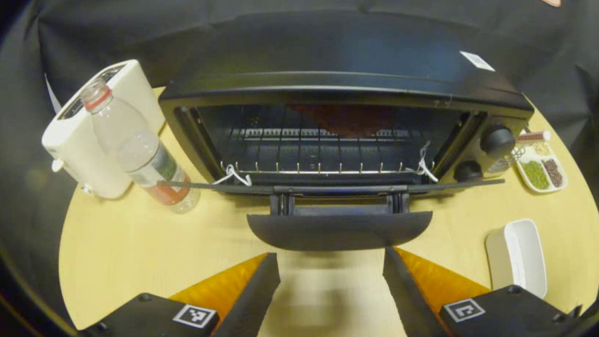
Taking 25 centimetres as the threshold, is the point at (x=366, y=93) beyond it from the camera?
(A) No
(B) Yes
(A)
Estimate the real-world distance between the point at (x=168, y=69) and the point at (x=366, y=321).
(A) 72.9 centimetres
(B) 144.7 centimetres
(C) 287.2 centimetres
(D) 36.7 centimetres
(A)
Which is further into the scene, the point at (x=148, y=265) or the point at (x=191, y=63)?
(A) the point at (x=191, y=63)
(B) the point at (x=148, y=265)
(B)
How far do you reckon the point at (x=366, y=93) is from the point at (x=148, y=265)?
(A) 74.1 centimetres
(B) 34.6 centimetres
(B)
Determine whether the point at (x=404, y=315) is located at a distance greater than 19 centimetres from the camera.
(A) No
(B) Yes
(A)
Camera-to-point at (x=366, y=321) range?
(A) 32.3 centimetres
(B) 12.0 centimetres
(C) 19.7 centimetres
(C)
Depth-wise, the point at (x=168, y=69) or the point at (x=231, y=251): which comes first?
(A) the point at (x=231, y=251)
(B) the point at (x=168, y=69)
(A)
